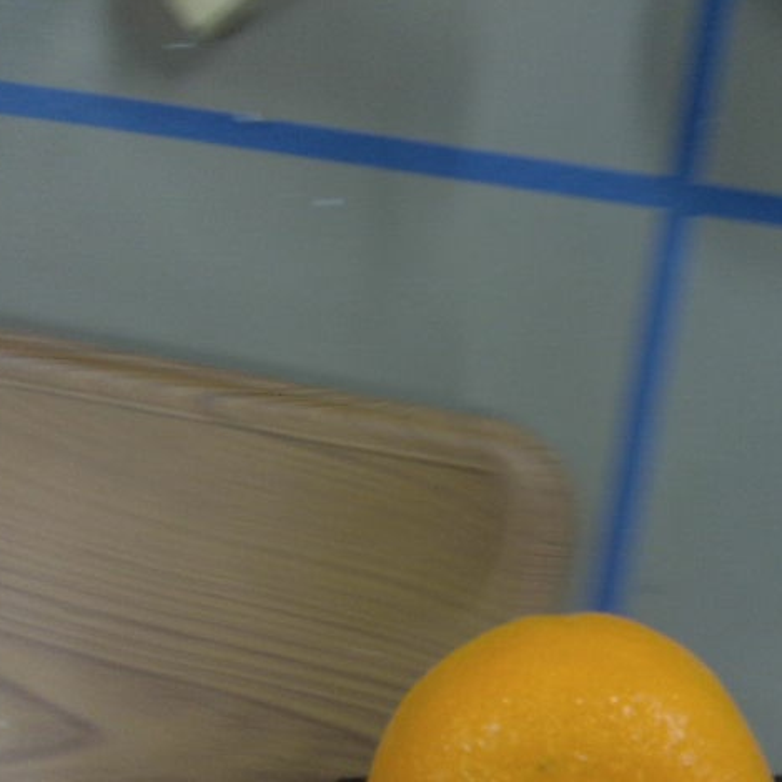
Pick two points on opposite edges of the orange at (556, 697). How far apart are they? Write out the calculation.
True size ~ 5.6 cm
Opposite edges: (405, 697), (729, 697)
Size in pixels = 729 - 405 = 324 px
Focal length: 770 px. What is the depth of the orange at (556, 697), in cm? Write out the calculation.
Distance from the camera = focal length * true size / size in pixels = 770 * 5.6 / 324 = 13.3 cm
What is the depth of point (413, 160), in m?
0.253
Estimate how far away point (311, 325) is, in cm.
25.2
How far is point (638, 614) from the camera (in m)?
0.259
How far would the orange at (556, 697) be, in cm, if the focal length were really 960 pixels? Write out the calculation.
Distance from the camera = focal length * true size / size in pixels = 960 * 5.6 / 324 = 16.6 cm
